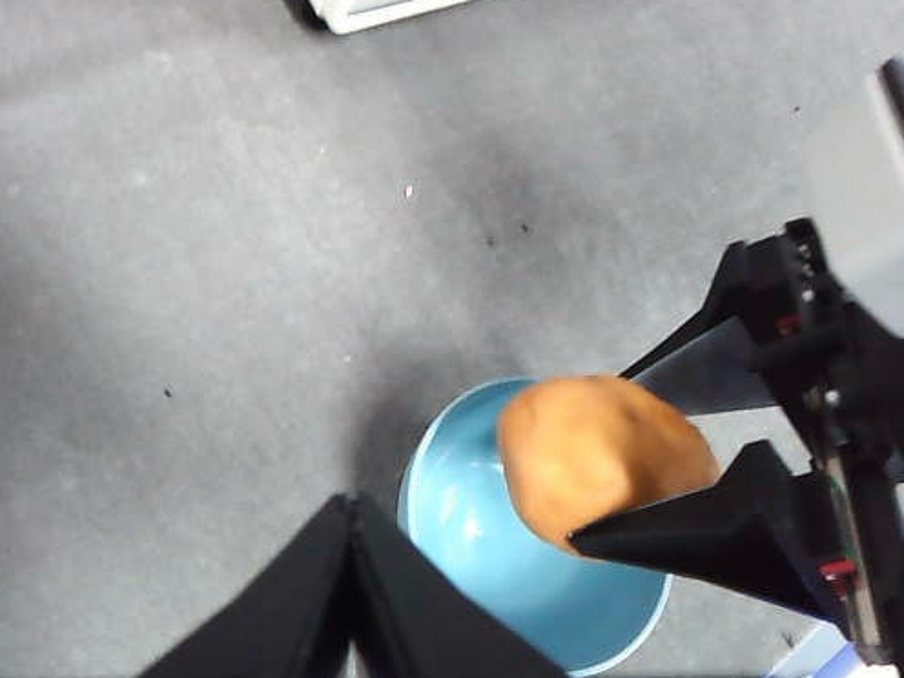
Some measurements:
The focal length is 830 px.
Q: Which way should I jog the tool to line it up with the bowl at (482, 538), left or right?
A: Right.
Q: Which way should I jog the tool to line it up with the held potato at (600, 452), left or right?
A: Right.
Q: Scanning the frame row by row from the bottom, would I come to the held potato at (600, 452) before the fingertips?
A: No.
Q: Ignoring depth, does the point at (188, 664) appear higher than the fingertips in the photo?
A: No.
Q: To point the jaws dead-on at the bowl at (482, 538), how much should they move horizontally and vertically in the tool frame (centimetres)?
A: 6.0 cm to the right; 14.2 cm down.
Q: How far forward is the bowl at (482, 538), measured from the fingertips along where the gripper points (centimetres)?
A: Roughly 22.3 cm.
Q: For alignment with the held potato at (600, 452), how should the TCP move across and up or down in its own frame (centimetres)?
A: 8.0 cm to the right; 5.2 cm down.
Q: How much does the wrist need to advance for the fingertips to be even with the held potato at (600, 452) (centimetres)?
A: Roughly 13.5 cm.
